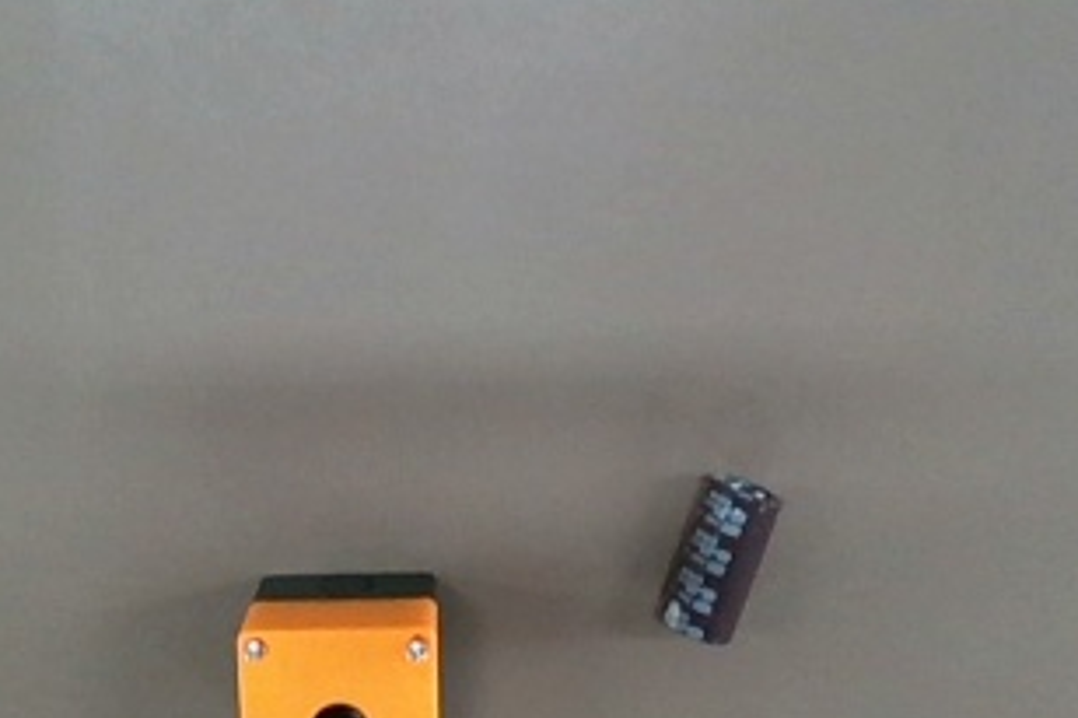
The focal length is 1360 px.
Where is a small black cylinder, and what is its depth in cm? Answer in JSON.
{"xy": [722, 558], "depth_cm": 52.4}
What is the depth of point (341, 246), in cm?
52.4
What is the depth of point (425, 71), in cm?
51.4
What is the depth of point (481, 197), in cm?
52.3
